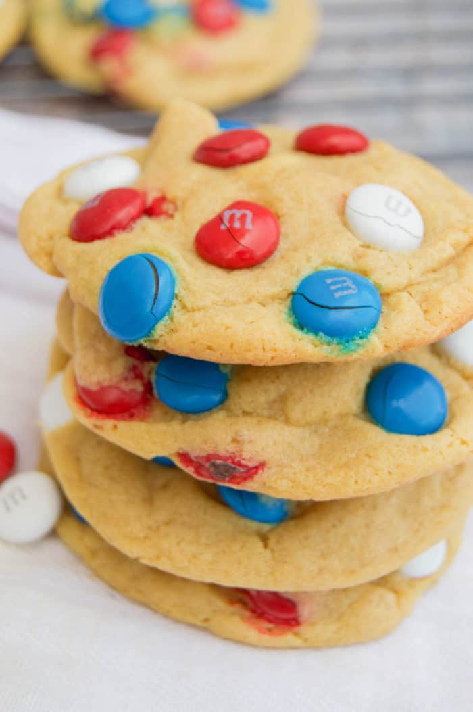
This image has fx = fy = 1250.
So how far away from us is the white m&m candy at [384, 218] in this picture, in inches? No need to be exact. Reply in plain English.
Looking through the camera, the white m&m candy at [384, 218] is about 7 inches away.
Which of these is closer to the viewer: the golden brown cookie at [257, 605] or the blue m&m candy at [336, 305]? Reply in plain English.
In the comparison between the golden brown cookie at [257, 605] and the blue m&m candy at [336, 305], the closer to the camera is the blue m&m candy.
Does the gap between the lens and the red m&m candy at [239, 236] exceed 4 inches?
yep
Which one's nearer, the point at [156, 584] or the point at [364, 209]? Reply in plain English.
Of the point at [156, 584] and the point at [364, 209], the lower depth value goes to the point at [364, 209].
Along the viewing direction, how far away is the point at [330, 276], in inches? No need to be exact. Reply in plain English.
By my estimate, the point at [330, 276] is 7 inches from the camera.
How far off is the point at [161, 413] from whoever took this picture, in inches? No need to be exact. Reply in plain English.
Seen from the camera, the point at [161, 413] lies at a depth of 8 inches.
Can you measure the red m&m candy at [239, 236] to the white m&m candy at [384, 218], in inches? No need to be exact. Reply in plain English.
In the real scene, the red m&m candy at [239, 236] and the white m&m candy at [384, 218] are separated by 1 inch, point to point.
